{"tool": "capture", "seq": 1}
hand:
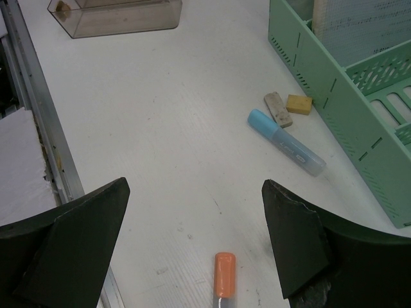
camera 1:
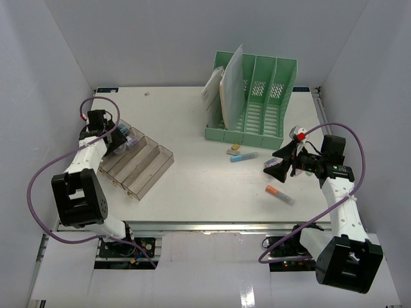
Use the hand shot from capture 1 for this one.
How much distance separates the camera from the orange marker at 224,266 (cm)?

27.7

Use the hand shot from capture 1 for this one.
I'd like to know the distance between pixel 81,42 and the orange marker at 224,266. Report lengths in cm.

49.0

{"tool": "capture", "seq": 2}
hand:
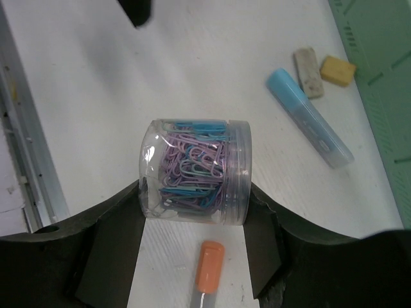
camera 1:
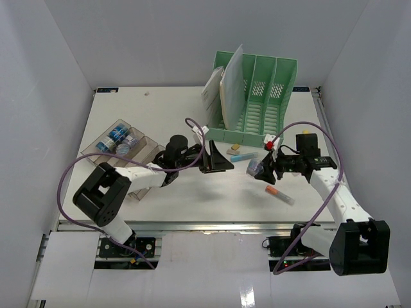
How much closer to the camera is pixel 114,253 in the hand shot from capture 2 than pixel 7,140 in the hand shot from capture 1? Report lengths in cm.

33.8

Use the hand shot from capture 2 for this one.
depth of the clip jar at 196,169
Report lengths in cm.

11.4

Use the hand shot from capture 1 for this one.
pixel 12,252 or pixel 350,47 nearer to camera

pixel 12,252

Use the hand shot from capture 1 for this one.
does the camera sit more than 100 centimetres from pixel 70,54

no

